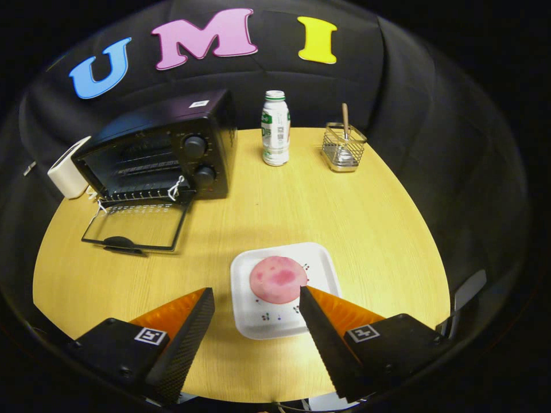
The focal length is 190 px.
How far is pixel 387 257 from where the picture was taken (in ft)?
0.921

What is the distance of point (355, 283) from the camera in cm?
25.2

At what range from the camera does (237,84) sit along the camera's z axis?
0.525 m

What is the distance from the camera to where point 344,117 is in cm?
40.7

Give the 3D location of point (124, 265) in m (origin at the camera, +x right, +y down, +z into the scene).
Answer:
(-0.287, 0.128, 0.258)

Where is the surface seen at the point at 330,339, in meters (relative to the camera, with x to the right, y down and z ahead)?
(0.031, 0.078, 0.070)

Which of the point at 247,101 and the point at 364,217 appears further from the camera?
the point at 247,101

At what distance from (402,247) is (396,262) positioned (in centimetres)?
3.9

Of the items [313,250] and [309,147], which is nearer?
[313,250]

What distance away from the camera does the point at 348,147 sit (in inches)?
16.57

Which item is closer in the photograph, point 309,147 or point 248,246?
point 248,246

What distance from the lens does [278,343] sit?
0.192 meters

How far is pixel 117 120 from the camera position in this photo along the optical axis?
0.905 feet

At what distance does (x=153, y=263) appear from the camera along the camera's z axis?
0.885ft

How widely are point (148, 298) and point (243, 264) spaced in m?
0.183

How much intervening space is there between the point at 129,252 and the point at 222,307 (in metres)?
0.211

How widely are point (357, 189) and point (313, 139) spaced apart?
25.3 centimetres

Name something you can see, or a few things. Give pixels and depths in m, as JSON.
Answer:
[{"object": "drink bottle", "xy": [275, 129], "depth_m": 0.365}, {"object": "open toaster oven door", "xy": [135, 229], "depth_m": 0.312}, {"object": "wooden table", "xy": [368, 229], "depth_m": 0.321}, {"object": "white plate", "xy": [253, 321], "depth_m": 0.215}]
